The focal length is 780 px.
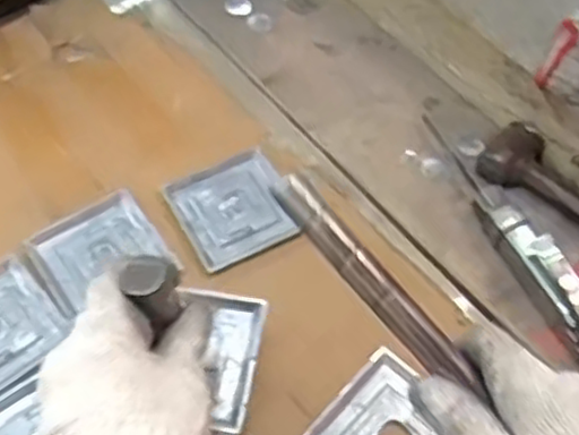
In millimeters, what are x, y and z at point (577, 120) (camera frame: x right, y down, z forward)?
(217, -73, 604)

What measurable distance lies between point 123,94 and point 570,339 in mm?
405

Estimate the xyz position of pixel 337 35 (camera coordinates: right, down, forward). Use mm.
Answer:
(45, -171, 743)

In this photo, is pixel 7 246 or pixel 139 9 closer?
pixel 7 246

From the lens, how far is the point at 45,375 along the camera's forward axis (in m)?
0.388

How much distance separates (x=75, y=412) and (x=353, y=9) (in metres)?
0.507

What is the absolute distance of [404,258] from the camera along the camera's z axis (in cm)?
59.8

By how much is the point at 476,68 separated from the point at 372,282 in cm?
32.8

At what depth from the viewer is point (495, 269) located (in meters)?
0.597

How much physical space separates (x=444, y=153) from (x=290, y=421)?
0.270 metres

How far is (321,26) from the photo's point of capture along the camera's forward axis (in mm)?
749

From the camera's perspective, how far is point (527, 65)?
631mm

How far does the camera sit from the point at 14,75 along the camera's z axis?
68.1 centimetres

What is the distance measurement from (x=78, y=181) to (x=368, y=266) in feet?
1.006

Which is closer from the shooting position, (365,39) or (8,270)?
(8,270)

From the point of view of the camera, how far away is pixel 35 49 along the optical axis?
700 millimetres

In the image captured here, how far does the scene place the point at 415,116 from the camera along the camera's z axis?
0.681 metres

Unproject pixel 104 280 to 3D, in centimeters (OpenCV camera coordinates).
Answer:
(-9.7, 3.3, 40.6)

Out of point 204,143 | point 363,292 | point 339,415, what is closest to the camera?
point 363,292

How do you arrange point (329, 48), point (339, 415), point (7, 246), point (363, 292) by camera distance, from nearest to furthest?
point (363, 292), point (339, 415), point (7, 246), point (329, 48)

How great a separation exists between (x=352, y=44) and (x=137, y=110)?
0.214m

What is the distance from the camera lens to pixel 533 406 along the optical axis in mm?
375

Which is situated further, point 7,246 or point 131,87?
point 131,87
